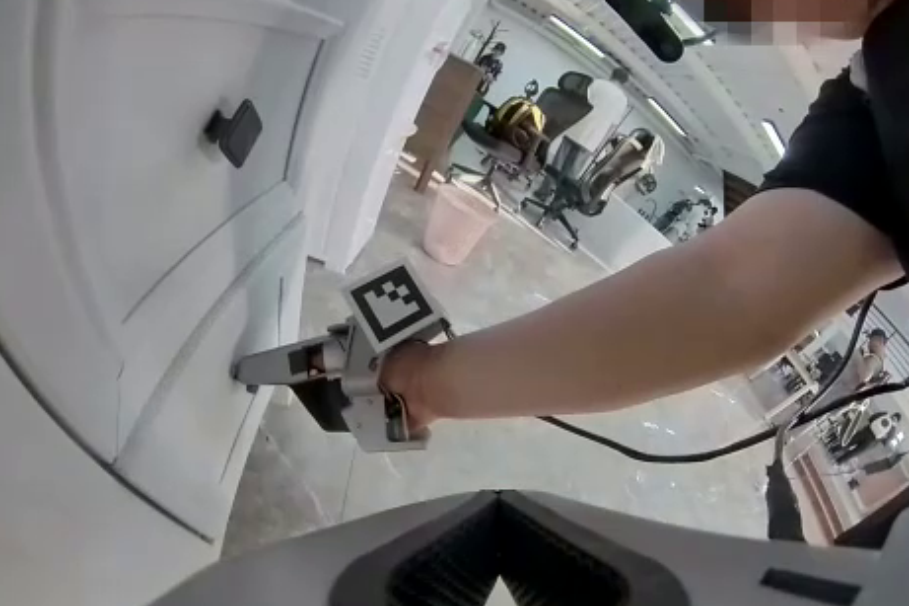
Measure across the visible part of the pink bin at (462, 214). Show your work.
Actual size ≈ 22.5 cm
Opposite edges: (432, 210), (478, 240)
Size in pixels = √((478 - 432)² + (240 - 210)²) = 55 px
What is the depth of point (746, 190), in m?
4.740
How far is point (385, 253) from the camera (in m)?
1.069
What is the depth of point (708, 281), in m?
0.154
